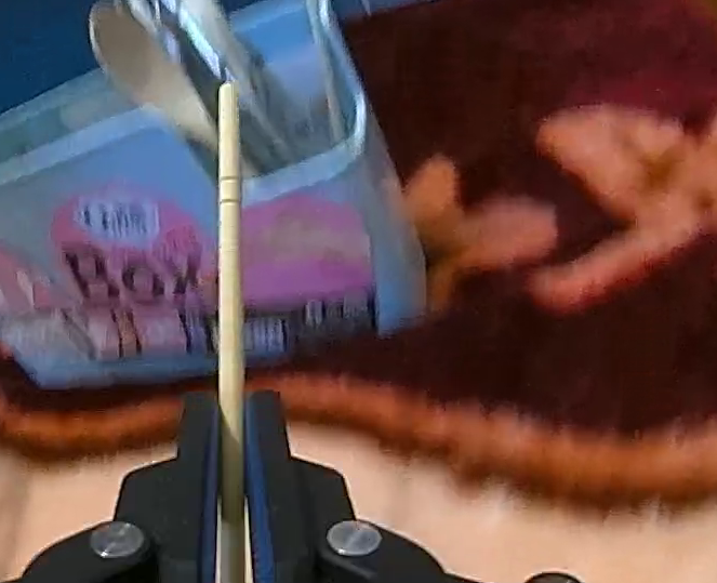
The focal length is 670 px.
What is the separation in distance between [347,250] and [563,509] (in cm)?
10.7

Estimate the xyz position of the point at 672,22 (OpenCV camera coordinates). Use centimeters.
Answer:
(18.0, -14.1, 31.7)

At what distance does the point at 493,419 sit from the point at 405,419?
1.11 inches

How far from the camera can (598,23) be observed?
1.127 feet

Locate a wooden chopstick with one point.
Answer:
[227, 249]

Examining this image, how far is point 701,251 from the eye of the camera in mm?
202

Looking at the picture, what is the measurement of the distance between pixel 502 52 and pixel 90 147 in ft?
0.831

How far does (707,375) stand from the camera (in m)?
0.174

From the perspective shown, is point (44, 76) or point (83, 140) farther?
point (44, 76)

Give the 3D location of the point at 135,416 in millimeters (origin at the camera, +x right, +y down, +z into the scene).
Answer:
(-84, 49, 242)

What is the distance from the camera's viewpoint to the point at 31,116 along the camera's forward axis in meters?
0.253

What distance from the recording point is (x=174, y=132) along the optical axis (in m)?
0.184

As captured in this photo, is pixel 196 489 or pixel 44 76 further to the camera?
pixel 44 76

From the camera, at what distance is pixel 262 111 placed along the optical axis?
235mm

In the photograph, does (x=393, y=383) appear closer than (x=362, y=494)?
No

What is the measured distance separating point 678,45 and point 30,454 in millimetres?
360

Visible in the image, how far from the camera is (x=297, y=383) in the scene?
0.230 m

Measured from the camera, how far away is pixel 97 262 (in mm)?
222
